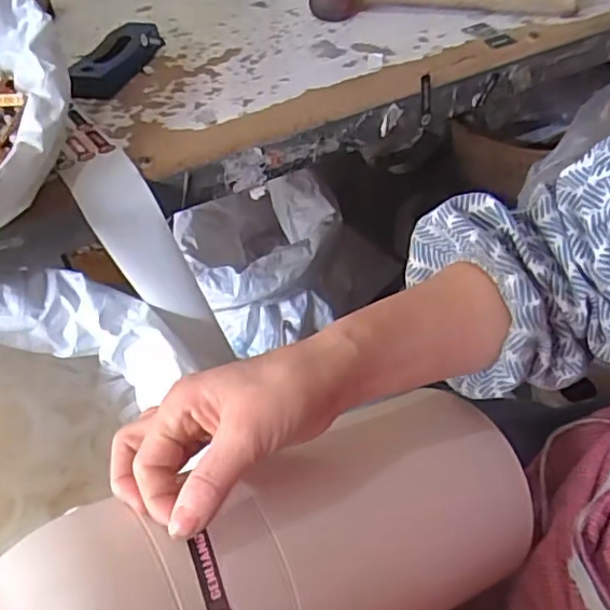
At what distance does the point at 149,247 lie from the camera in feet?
1.808

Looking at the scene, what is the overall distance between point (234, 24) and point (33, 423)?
0.515 metres

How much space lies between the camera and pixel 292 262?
44.33 inches

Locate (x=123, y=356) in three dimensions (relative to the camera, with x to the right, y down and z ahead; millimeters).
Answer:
(-165, 47, 574)

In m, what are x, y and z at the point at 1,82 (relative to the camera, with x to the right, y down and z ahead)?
(-0.260, -0.191, 0.540)

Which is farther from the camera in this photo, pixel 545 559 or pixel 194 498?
pixel 545 559

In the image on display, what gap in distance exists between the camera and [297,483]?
0.334m

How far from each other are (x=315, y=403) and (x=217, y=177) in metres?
0.333

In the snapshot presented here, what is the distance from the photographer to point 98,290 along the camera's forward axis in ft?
1.876

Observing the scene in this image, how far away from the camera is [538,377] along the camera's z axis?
0.368m

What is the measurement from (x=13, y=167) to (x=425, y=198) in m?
1.337

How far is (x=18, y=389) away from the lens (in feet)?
2.093

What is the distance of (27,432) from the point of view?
2.031 feet

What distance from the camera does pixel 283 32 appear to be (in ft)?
2.417

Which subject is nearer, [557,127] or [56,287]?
[56,287]

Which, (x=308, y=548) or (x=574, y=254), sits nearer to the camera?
(x=308, y=548)

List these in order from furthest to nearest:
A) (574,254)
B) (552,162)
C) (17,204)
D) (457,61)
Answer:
(552,162), (457,61), (17,204), (574,254)

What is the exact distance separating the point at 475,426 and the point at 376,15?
1.796 ft

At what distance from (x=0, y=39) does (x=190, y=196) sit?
0.214 meters

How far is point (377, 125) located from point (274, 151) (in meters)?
0.114

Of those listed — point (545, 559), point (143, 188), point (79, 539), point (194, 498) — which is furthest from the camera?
point (143, 188)

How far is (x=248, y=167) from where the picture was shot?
585 millimetres

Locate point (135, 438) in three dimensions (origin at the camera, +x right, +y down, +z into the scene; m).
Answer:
(-0.085, 0.067, 0.316)
